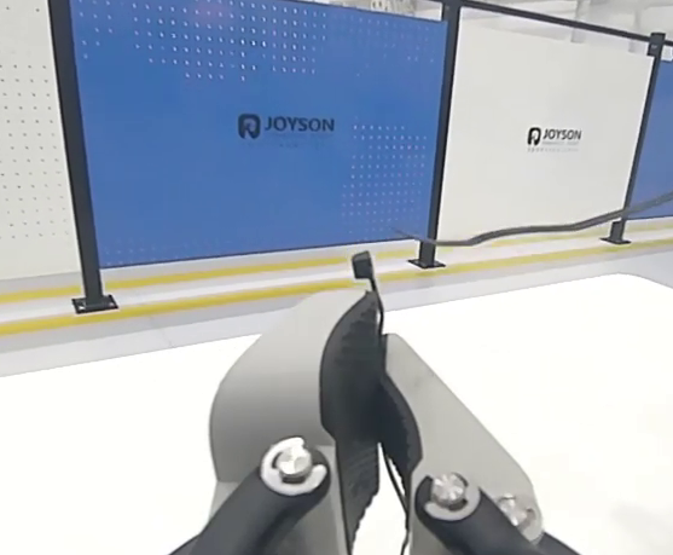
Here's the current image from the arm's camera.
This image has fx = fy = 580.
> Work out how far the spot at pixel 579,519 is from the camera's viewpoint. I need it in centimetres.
30.0 cm
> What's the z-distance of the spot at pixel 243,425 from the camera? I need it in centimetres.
9.6 cm
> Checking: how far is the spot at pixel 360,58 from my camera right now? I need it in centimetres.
233.1 cm
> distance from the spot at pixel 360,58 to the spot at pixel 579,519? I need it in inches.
88.8 in
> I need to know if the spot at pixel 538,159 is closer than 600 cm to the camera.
yes
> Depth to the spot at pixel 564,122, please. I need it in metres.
2.910 m
